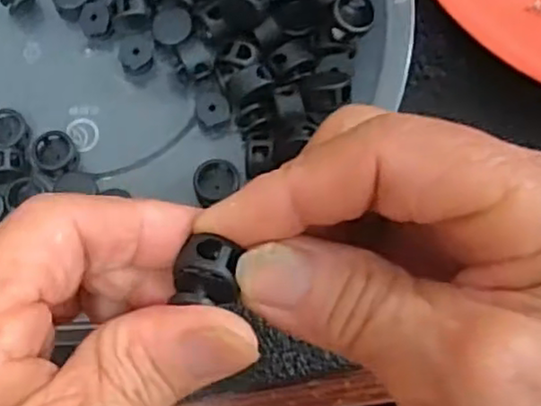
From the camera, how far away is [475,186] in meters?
0.14

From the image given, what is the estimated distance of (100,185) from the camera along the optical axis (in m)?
0.24

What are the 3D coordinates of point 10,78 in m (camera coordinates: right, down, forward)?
(-0.112, -0.054, 0.258)

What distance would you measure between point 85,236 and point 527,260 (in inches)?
3.50

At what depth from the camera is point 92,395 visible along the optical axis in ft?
0.44

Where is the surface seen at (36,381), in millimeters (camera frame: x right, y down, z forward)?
(-48, 36, 123)

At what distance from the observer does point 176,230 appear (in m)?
0.15

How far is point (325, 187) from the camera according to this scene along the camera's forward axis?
14.4 centimetres

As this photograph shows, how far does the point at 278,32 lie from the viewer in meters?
0.25

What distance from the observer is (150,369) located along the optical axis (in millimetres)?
143

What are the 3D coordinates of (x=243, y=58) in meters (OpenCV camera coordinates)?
(-0.013, -0.055, 0.250)

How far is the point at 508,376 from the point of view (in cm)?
13.0

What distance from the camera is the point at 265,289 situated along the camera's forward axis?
15.3 centimetres
